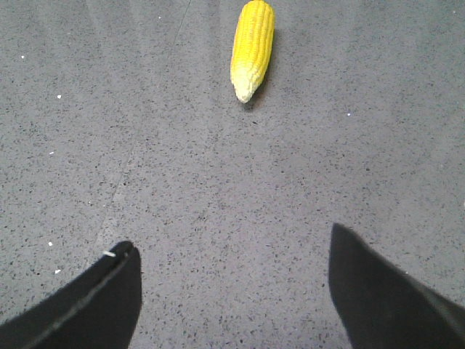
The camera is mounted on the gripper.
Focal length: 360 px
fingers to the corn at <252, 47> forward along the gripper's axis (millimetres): 338
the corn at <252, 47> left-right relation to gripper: right
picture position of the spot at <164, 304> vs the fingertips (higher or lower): lower
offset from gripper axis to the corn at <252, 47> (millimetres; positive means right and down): 20, -54
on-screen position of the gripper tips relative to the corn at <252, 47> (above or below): below
